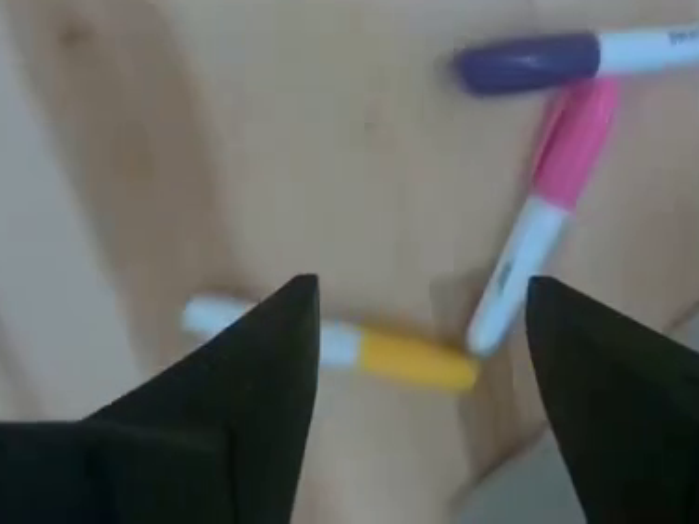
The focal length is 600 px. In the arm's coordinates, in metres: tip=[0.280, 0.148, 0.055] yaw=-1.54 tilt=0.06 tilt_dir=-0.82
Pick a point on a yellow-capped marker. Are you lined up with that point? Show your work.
Yellow-capped marker: pixel (369, 350)
Where the gripper would land: (393, 182)
Gap right in the picture ≈ -0.008 m
Gap up in the picture ≈ -0.049 m
Picture right, in the arm's axes = (cos(yaw), sin(yaw)) = (cos(-1.54), sin(-1.54)) = (0.031, -1.000)
Picture up, in the arm's axes = (-sin(yaw), cos(yaw)) = (1.000, 0.031)
Move = gap right · picture right + gap up · picture up = -0.008 · (0.031, -1.000) + (-0.049) · (1.000, 0.031) = (-0.049, 0.006) m
New position = tip + move = (0.280, 0.148) + (-0.049, 0.006) = (0.231, 0.154) m
Distance to move = √((-0.049)² + 0.006²) = 0.049 m
Lined up (within 0.02 m)? 0.049 ≥ 0.02, so no
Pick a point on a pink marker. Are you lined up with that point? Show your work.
Pink marker: pixel (551, 209)
Where the gripper would land: (393, 182)
Gap right in the picture ≈ 0.046 m
Gap up in the picture ≈ -0.007 m
Picture right, in the arm's axes = (cos(yaw), sin(yaw)) = (cos(-1.54), sin(-1.54)) = (0.031, -1.000)
Picture up, in the arm's axes = (-sin(yaw), cos(yaw)) = (1.000, 0.031)
Move = gap right · picture right + gap up · picture up = 0.046 · (0.031, -1.000) + (-0.007) · (1.000, 0.031) = (-0.006, -0.046) m
New position = tip + move = (0.280, 0.148) + (-0.006, -0.046) = (0.274, 0.102) m
Distance to move = √((-0.006)² + (-0.046)²) = 0.046 m
Lined up (within 0.02 m)? 0.046 ≥ 0.02, so no
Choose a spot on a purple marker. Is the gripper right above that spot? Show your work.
Purple marker: pixel (608, 51)
Where the gripper would land: (393, 182)
Gap right in the picture ≈ 0.056 m
Gap up in the picture ≈ 0.037 m
Picture right, in the arm's axes = (cos(yaw), sin(yaw)) = (cos(-1.54), sin(-1.54)) = (0.031, -1.000)
Picture up, in the arm's axes = (-sin(yaw), cos(yaw)) = (1.000, 0.031)
Move = gap right · picture right + gap up · picture up = 0.056 · (0.031, -1.000) + 0.037 · (1.000, 0.031) = (0.039, -0.055) m
New position = tip + move = (0.280, 0.148) + (0.039, -0.055) = (0.319, 0.093) m
Distance to move = √(0.039² + (-0.055)²) = 0.067 m
Lined up (within 0.02 m)? 0.067 ≥ 0.02, so no
